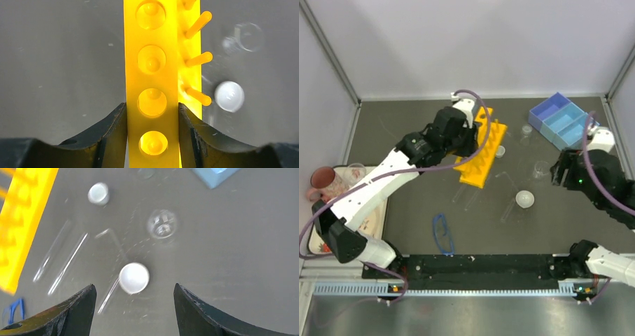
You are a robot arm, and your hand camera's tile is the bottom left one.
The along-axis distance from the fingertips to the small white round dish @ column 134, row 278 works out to 172 millimeters.
